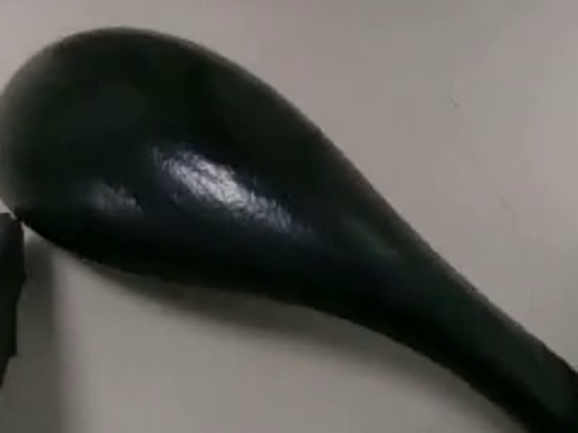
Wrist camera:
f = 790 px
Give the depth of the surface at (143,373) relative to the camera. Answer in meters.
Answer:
0.14 m.
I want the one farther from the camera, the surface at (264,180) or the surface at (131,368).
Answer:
The surface at (131,368).
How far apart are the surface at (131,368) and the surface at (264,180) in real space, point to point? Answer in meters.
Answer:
0.05 m.
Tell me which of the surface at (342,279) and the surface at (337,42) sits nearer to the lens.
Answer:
The surface at (342,279).
